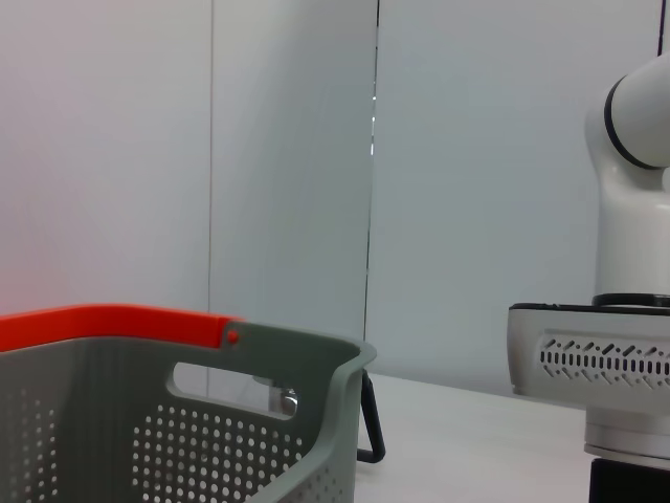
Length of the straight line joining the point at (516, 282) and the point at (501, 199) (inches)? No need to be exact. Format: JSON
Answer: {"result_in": 5}
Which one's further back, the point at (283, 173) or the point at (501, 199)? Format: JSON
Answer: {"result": "point at (501, 199)"}
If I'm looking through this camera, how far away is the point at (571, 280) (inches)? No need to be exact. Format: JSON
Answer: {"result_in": 36}
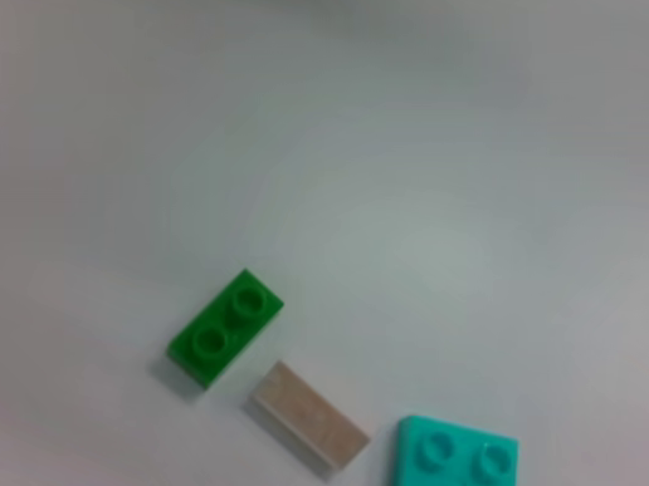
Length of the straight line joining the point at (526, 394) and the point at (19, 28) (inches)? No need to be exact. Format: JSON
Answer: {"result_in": 7}
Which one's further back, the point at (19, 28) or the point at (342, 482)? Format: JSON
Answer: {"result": "point at (19, 28)"}
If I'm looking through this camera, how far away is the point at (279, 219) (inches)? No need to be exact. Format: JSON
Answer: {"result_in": 9}
